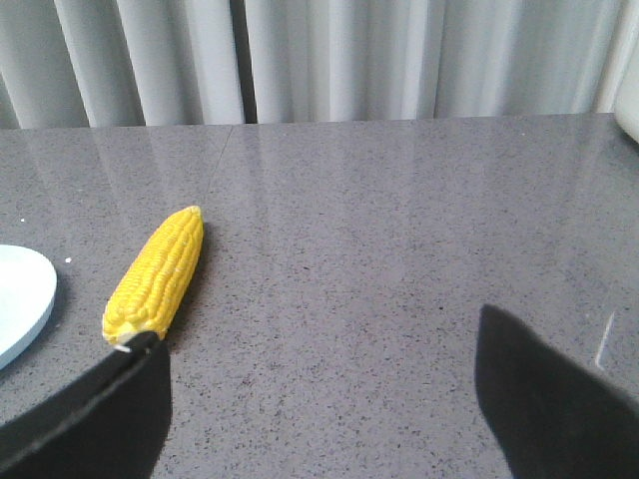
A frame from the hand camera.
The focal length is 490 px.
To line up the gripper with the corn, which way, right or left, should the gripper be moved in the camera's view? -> left
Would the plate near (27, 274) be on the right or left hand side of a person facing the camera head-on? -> right
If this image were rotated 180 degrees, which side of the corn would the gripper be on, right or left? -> left
